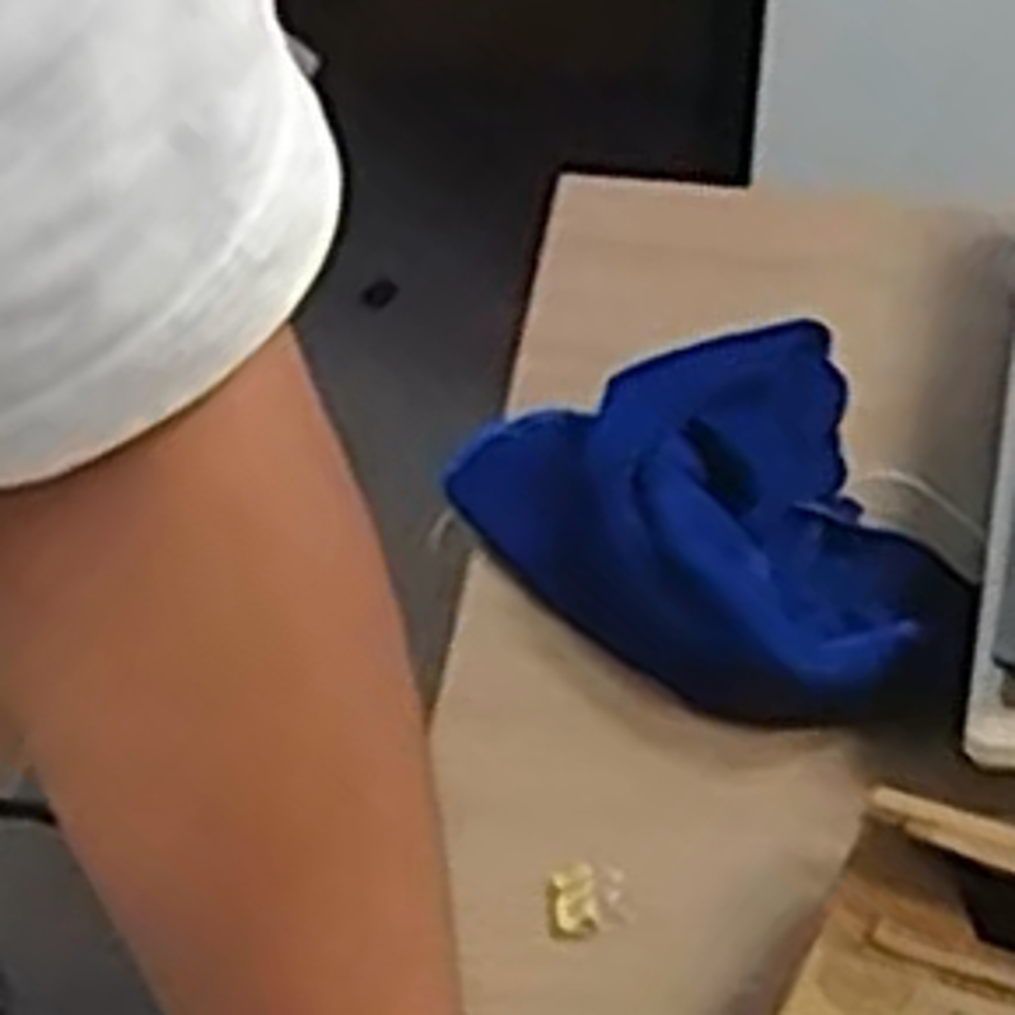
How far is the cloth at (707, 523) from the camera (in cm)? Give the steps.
Endpoints: (659, 353), (870, 726)
True span ≈ 18.0 cm
Span in pixels = √((870 − 659)² + (726 − 353)²) = 429 px
Focal length ≈ 2120 px
Depth = focal length × true span / span in pixels = 2120 × 18.0 / 429 = 89.0 cm
